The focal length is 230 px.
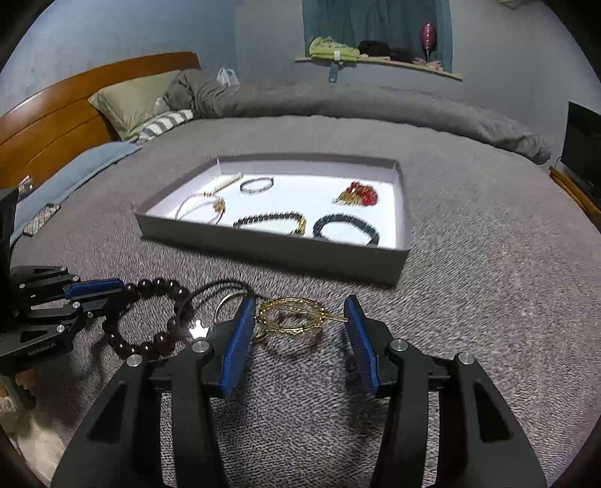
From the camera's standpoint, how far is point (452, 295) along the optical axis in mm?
144

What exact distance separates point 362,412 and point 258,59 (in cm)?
268.2

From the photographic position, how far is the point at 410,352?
0.071 m

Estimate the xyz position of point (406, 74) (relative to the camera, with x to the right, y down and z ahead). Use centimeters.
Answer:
(101.0, -160.0, 152.9)

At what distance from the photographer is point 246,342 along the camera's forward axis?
0.093 m

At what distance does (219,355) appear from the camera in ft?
0.244

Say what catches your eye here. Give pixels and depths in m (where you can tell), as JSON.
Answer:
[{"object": "gold hoop", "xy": [291, 315]}, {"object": "shallow grey tray", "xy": [271, 252], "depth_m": 0.181}]

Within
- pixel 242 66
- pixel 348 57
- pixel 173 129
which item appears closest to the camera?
pixel 173 129

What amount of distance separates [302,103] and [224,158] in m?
0.544

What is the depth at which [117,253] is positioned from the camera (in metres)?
0.221

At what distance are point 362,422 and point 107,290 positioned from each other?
20.5 cm

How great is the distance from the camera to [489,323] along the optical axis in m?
0.116

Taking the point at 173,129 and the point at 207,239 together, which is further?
the point at 173,129

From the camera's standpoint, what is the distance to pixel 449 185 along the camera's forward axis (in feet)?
0.978

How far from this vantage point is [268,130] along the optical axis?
614 millimetres

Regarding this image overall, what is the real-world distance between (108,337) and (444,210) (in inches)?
14.48

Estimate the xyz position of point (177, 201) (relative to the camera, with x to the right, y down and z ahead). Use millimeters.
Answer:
(-174, -64, 299)

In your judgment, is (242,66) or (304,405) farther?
(242,66)
